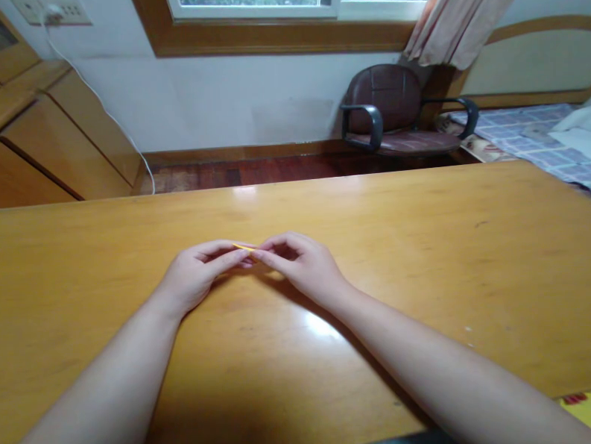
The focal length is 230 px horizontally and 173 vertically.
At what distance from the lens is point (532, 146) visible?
1280 millimetres

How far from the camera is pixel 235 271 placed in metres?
0.333

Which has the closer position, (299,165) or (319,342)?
(319,342)

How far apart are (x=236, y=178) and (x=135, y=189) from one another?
646 mm

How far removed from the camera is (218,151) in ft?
5.700

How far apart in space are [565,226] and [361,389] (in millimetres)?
523

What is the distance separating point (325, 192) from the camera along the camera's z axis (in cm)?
48.3

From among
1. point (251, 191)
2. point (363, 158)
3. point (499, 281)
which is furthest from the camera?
point (363, 158)

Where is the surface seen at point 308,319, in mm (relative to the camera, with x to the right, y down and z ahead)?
(16, 169, 291)

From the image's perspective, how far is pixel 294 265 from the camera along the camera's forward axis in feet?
0.883

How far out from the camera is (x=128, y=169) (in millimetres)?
1333

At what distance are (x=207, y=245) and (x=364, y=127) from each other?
147.5 cm

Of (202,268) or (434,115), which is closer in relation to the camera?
(202,268)

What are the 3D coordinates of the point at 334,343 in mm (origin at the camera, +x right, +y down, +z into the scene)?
(47, 198, 273)

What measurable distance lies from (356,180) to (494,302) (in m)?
0.356

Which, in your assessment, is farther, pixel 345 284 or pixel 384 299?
pixel 384 299

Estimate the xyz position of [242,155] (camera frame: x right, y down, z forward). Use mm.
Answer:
(-394, -639, 1736)

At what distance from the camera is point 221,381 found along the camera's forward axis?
234 mm

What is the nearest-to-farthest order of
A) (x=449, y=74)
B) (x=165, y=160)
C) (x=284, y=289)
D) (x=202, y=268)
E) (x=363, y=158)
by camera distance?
(x=202, y=268) → (x=284, y=289) → (x=449, y=74) → (x=165, y=160) → (x=363, y=158)

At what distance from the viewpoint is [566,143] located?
1275 millimetres

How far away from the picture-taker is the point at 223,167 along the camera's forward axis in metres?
1.679

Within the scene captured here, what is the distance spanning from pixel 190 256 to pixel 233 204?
0.663ft

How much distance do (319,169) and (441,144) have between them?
0.740m
